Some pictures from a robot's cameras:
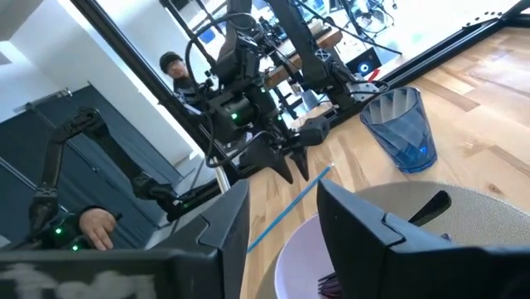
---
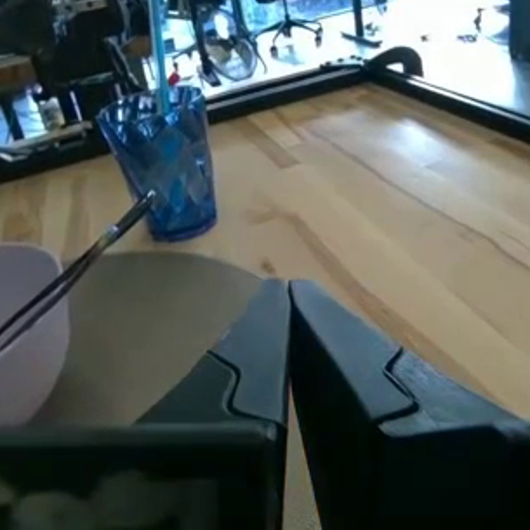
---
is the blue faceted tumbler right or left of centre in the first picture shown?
right
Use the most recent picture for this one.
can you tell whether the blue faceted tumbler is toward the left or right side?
left
